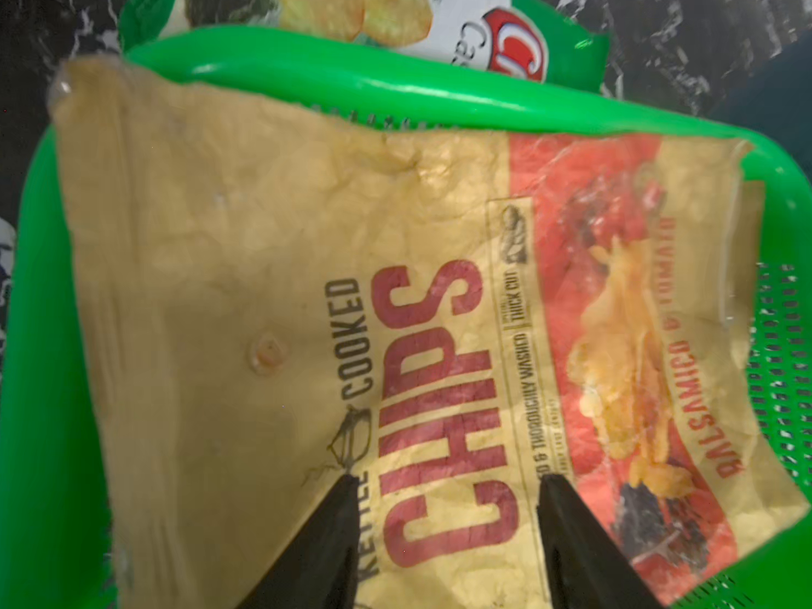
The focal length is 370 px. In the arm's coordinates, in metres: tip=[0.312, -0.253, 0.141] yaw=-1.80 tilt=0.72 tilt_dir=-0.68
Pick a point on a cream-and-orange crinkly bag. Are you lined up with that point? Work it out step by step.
Cream-and-orange crinkly bag: pixel (442, 313)
Spot straight below the gripper: (414, 453)
Gap right in the picture ≈ 0.009 m
Gap up in the picture ≈ 0.047 m
Picture right, in the arm's axes = (cos(yaw), sin(yaw)) = (cos(-1.80), sin(-1.80)) = (-0.227, -0.974)
Picture up, in the arm's axes = (-sin(yaw), cos(yaw)) = (0.974, -0.227)
Move = gap right × picture right + gap up × picture up = 0.009 × (-0.227, -0.974) + 0.047 × (0.974, -0.227) = (0.044, -0.019) m
New position = tip + move = (0.312, -0.253) + (0.044, -0.019) = (0.356, -0.272) m
Distance to move = √(0.044² + (-0.019)²) = 0.048 m
Lined up (within 0.02 m)? 0.048 ≥ 0.02, so no
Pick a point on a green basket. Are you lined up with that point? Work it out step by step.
Green basket: pixel (807, 578)
Spot straight below the gripper: (414, 453)
Gap right in the picture ≈ 0.244 m
Gap up in the picture ≈ -0.091 m
Picture right, in the arm's axes = (cos(yaw), sin(yaw)) = (cos(-1.80), sin(-1.80)) = (-0.227, -0.974)
Picture up, in the arm's axes = (-sin(yaw), cos(yaw)) = (0.974, -0.227)
Move = gap right × picture right + gap up × picture up = 0.244 × (-0.227, -0.974) + (-0.091) × (0.974, -0.227) = (-0.144, -0.217) m
New position = tip + move = (0.312, -0.253) + (-0.144, -0.217) = (0.168, -0.470) m
Distance to move = √((-0.144)² + (-0.217)²) = 0.260 m
Lined up (within 0.02 m)? 0.260 ≥ 0.02, so no
